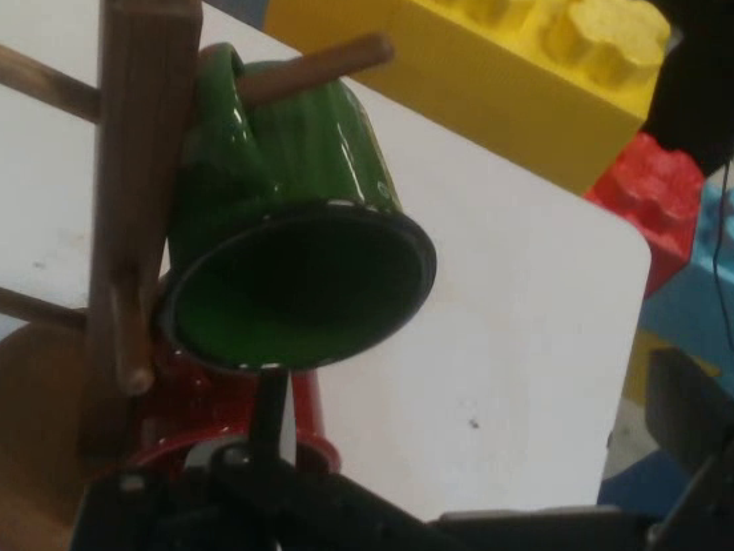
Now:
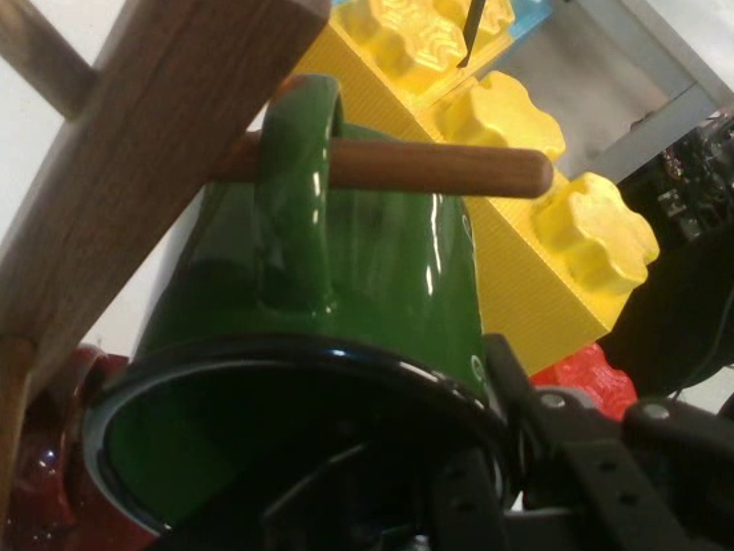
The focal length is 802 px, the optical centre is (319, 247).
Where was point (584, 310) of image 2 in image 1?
[616, 109]
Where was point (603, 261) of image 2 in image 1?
[618, 58]
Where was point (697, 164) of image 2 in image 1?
out of view
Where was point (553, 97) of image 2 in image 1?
out of view
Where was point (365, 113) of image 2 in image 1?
[357, 8]
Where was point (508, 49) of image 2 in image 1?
out of view
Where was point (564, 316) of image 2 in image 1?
[600, 120]
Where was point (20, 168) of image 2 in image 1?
[86, 169]
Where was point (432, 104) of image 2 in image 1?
out of view
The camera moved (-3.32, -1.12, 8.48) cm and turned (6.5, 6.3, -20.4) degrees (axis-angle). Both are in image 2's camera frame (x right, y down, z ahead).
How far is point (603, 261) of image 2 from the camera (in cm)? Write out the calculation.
In image 1: (618, 58)
Lens distortion: small
With the camera's turn undone = (618, 58) rotated by (-6.5, -6.3, 20.4) degrees = (548, 250)
Shift in x = 548 - 603 = -55 px
Pixels from centre = 548 - 319 = 229 px
Depth = (focal length * move right - pixels from centre * move ahead) / shift = (802 * (-3.32) - 229 * 8.48) / (-55) = (-2662.64 - 1941.92) / (-55) = -4604.56 / (-55) = 83.7 cm
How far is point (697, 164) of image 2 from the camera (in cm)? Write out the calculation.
In image 1: out of view, so can't triangulate
Estimated depth ~ 181.4 cm
